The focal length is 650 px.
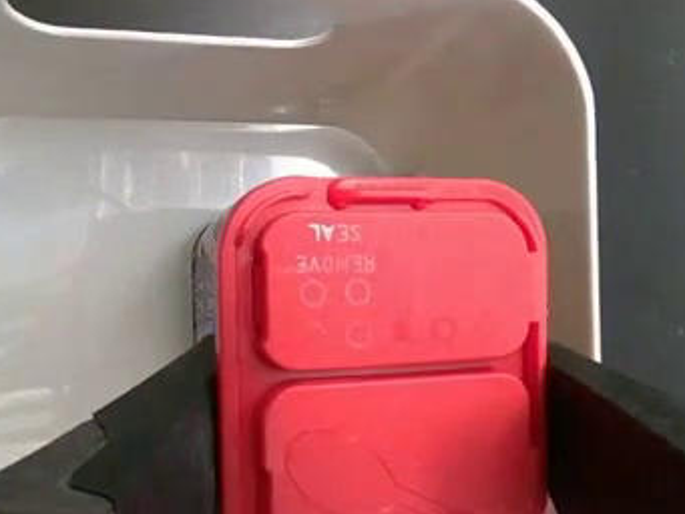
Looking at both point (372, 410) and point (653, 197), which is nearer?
point (372, 410)

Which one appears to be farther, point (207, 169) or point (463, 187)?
point (207, 169)

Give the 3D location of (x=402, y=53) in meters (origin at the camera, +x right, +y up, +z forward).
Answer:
(0.013, 0.044, 0.140)

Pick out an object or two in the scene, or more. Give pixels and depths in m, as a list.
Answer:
- red-lidded spice tin [382,370]: 0.081 m

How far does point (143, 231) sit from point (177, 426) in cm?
11.2

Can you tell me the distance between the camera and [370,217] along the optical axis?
81 mm

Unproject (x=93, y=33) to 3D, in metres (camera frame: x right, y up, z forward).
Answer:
(-0.050, 0.045, 0.130)

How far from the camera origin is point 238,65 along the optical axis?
0.485 ft

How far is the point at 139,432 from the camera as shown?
0.070 meters

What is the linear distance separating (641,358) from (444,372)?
0.152 meters

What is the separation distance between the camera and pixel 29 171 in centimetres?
17.0

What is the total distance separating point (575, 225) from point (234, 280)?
0.216ft

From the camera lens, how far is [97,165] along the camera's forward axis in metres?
0.174

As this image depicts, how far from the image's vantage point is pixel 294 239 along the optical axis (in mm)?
79

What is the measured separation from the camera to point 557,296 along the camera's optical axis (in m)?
0.110

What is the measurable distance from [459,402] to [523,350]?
12 mm

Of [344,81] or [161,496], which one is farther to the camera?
[344,81]

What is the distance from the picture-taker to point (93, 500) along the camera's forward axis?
0.056 metres
